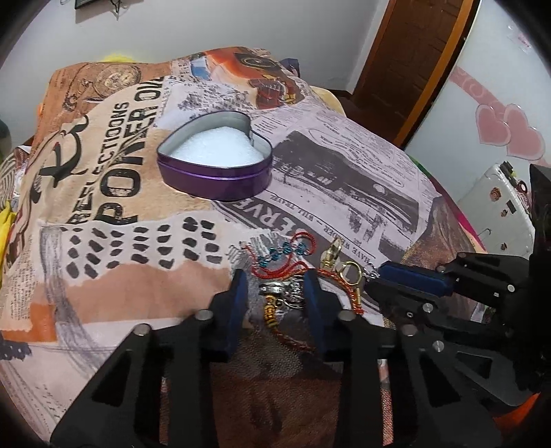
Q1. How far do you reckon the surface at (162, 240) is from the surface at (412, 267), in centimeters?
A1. The distance is about 17.8 centimeters.

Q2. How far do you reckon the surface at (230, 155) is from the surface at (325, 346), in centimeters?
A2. The distance is about 16.2 centimeters.

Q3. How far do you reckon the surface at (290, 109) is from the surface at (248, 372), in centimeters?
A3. The distance is about 32.3 centimeters.

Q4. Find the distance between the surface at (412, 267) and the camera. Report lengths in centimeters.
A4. 12.6 centimeters or so.

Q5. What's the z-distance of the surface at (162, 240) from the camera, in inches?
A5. 5.3 inches.

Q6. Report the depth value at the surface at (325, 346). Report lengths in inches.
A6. Its depth is about 2.6 inches.

